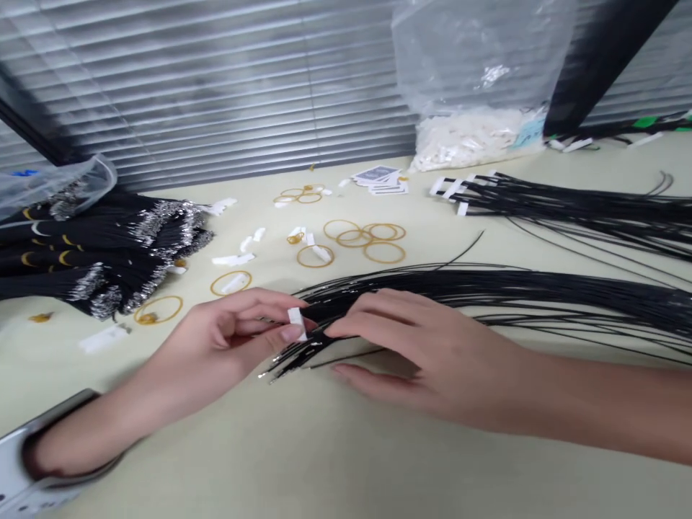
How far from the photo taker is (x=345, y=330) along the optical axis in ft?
0.457

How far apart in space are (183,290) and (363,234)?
0.744 feet

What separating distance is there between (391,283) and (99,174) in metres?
0.444

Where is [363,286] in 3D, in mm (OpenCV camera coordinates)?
(15, 34, 222)

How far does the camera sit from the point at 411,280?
0.228 metres

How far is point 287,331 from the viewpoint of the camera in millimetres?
151

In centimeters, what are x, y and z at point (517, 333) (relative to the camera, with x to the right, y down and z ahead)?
(11.9, 7.0, 18.7)

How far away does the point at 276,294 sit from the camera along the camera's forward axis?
153 millimetres

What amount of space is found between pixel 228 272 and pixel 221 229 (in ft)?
0.385

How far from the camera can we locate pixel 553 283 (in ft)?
0.744

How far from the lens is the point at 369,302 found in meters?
0.150

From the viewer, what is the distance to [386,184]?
0.401 meters

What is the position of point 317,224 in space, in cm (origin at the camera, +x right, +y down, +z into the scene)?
(-4.0, -6.5, 31.0)

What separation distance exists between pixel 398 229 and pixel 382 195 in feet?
0.380

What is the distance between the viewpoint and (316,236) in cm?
28.9

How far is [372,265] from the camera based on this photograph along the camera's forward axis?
0.817 ft
